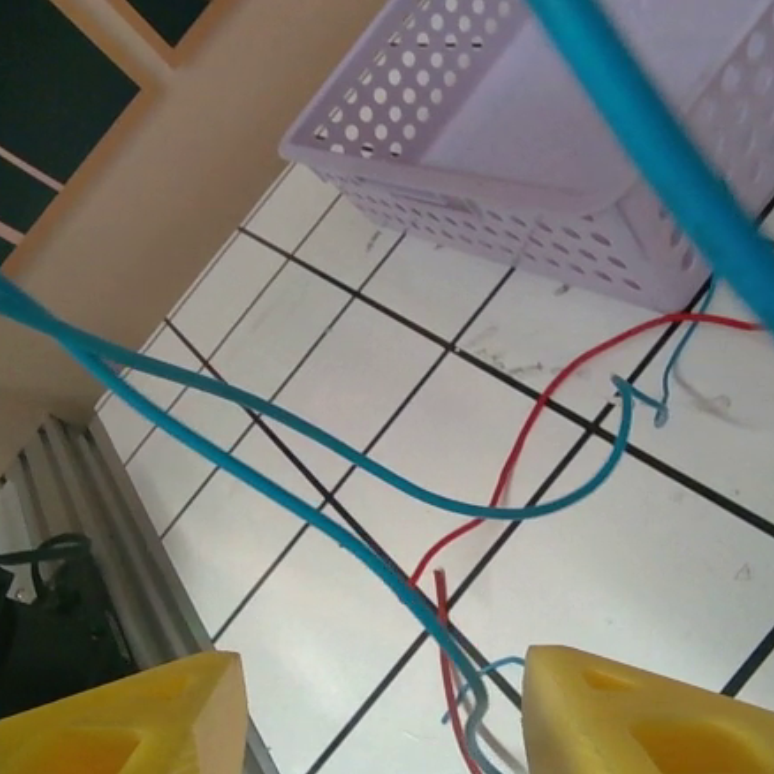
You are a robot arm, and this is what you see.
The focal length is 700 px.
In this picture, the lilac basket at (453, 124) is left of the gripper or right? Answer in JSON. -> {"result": "right"}
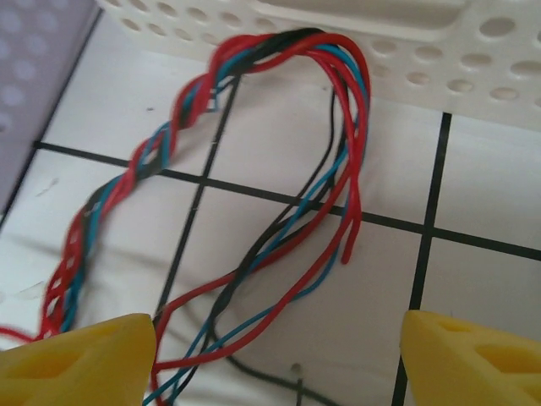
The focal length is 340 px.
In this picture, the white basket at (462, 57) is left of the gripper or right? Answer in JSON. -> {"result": "right"}
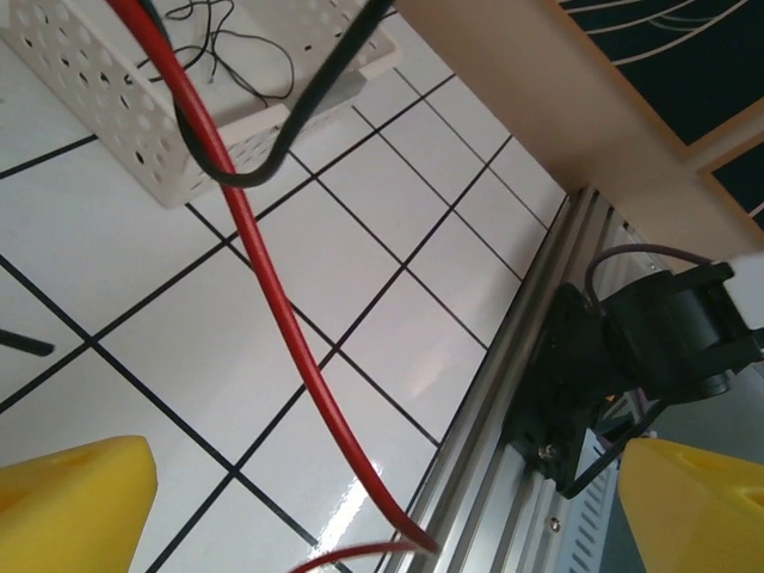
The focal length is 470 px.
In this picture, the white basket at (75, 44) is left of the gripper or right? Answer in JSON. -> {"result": "left"}
